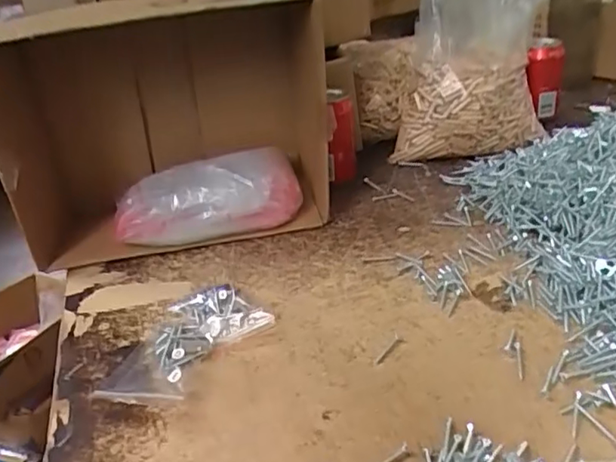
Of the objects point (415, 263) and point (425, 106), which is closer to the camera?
point (415, 263)

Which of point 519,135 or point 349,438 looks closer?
point 349,438

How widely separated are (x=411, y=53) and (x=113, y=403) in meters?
0.717

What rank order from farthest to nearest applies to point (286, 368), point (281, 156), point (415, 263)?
point (281, 156), point (415, 263), point (286, 368)

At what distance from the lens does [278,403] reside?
1.312ft

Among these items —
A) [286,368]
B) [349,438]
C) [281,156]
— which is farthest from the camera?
[281,156]

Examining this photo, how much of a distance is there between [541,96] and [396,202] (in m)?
0.338

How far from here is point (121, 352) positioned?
47.1 cm

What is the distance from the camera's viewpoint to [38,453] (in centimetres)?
123.3

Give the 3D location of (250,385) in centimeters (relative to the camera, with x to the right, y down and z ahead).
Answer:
(-4.4, 11.6, 42.2)

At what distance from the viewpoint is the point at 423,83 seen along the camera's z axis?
2.492ft

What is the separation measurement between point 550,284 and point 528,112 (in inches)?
14.47

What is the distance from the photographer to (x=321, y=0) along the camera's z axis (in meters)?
0.529

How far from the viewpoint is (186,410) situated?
0.404m

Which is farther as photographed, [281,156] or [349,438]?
[281,156]

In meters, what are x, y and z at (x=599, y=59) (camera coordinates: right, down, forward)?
(0.535, -0.316, 1.029)

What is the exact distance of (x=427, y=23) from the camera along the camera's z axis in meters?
0.818

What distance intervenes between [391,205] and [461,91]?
0.199 meters

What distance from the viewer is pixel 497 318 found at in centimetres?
46.6

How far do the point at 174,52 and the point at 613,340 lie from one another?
39.4cm

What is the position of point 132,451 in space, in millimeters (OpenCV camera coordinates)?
(-119, 149, 380)

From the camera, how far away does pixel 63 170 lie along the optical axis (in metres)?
0.762

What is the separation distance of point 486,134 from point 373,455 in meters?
0.529
